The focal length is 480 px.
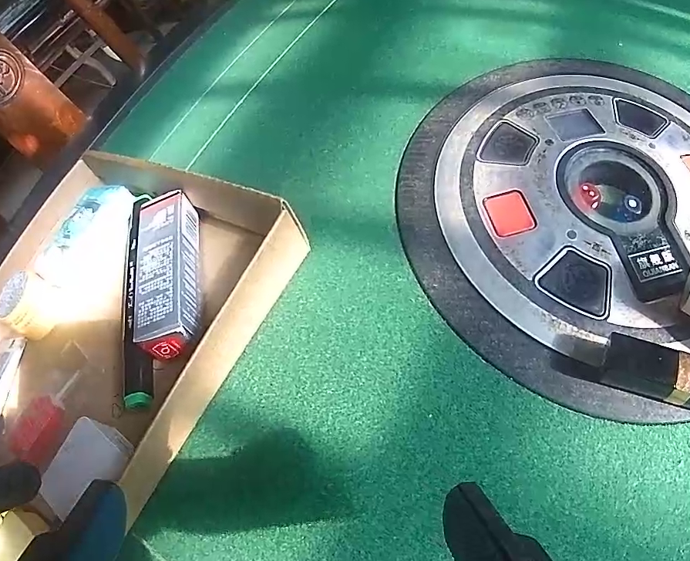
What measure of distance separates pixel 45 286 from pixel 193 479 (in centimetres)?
16.9

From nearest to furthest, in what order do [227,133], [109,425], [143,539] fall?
[143,539] < [109,425] < [227,133]

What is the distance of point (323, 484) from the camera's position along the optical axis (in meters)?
0.181

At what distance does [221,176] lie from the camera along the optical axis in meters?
0.299

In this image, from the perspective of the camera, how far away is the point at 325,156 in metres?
0.279

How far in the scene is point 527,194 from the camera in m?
0.224

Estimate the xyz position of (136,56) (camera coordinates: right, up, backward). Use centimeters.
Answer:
(-33.5, 39.7, -68.8)

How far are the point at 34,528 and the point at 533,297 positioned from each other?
0.270m

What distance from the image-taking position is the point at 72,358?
9.87 inches

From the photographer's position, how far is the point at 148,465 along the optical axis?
183 millimetres

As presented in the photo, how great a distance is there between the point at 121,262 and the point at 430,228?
0.626 feet

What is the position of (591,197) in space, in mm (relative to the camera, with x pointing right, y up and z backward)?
(124, 45, -213)

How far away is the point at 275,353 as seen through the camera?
220 millimetres

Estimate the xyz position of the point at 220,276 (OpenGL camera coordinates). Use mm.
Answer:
(-67, 3, -250)

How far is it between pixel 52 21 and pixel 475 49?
1595mm

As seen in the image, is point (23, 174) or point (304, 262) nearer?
point (304, 262)

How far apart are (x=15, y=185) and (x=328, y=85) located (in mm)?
2438

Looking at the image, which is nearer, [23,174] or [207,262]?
[207,262]

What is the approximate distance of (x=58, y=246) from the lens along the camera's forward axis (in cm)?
28.4

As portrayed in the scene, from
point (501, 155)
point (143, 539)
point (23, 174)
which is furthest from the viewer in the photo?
point (23, 174)

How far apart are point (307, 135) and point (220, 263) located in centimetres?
10.3

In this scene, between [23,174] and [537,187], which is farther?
[23,174]

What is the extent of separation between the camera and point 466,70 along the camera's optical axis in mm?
287
